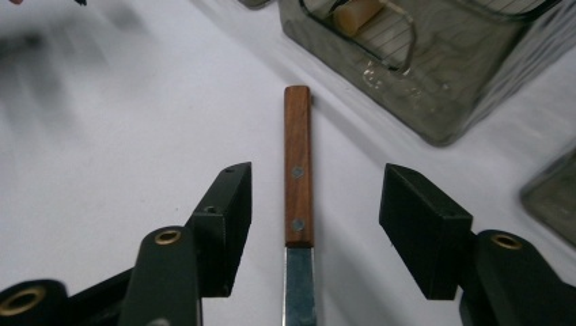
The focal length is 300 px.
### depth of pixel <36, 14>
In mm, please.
approx. 294 mm

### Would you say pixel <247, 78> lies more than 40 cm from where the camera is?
no

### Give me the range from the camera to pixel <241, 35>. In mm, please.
approx. 231 mm

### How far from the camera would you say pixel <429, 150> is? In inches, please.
approx. 6.2 in

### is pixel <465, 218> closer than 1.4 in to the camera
no

